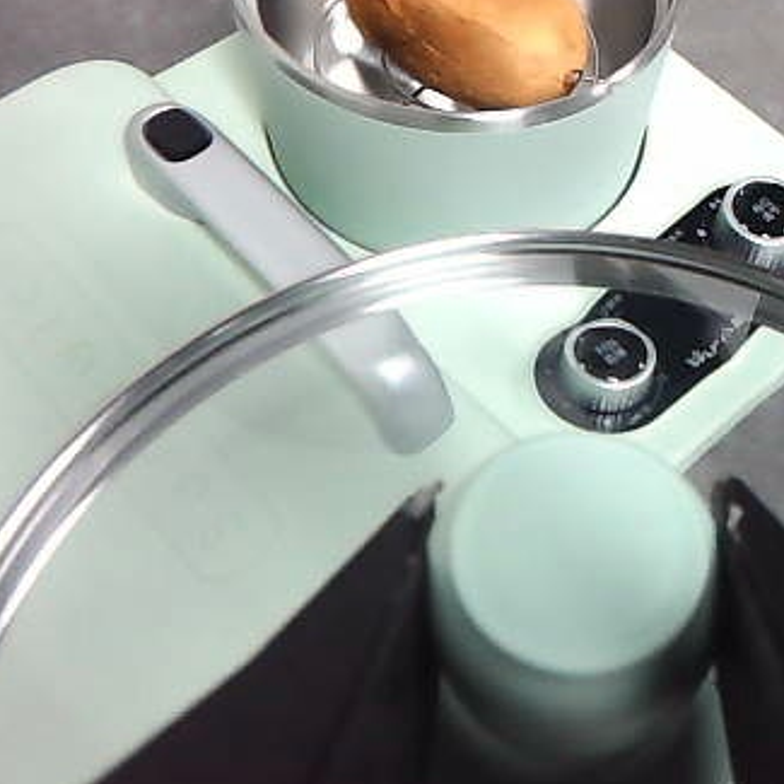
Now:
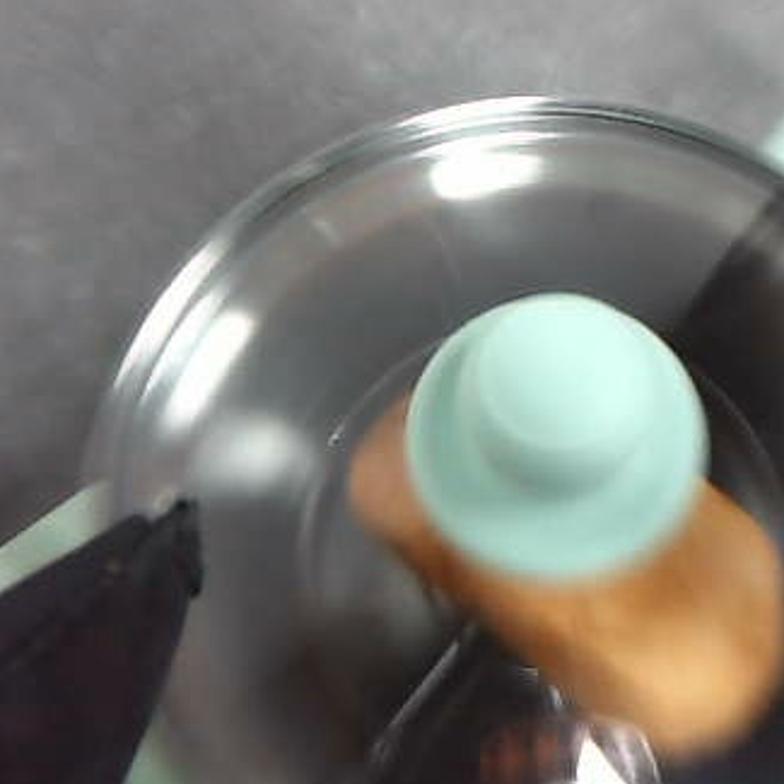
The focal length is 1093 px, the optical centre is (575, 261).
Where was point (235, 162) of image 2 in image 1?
out of view
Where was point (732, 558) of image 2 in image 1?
[560, 7]
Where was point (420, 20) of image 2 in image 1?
out of view
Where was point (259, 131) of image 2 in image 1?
out of view
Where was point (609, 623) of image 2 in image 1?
[494, 20]
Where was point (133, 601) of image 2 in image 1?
on the gripper
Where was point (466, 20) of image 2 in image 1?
out of view
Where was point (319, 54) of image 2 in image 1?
out of view
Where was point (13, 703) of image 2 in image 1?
on the gripper
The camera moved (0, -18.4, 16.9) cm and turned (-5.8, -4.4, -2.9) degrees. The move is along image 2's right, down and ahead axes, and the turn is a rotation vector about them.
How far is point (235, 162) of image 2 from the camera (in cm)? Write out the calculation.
Match in image 1: out of view, so can't triangulate
Depth ~ 39.1 cm
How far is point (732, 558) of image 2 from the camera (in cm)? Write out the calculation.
Match in image 1: (560, 7)
Lens distortion: small
Corrected for the turn = (560, 7) rotated by (5.8, 4.4, 2.9) degrees = (661, -112)
Shift in y = -112 - 558 = -670 px
Pixels from centre = -112 - 261 = -373 px
Depth = (focal length * move down - pixels from centre * move ahead) / shift = (1093 * (-18.4) - (-373) * 16.9) / (-670) = (-20111.2 - (-6303.7)) / (-670) = -13807.5 / (-670) = 20.6 cm
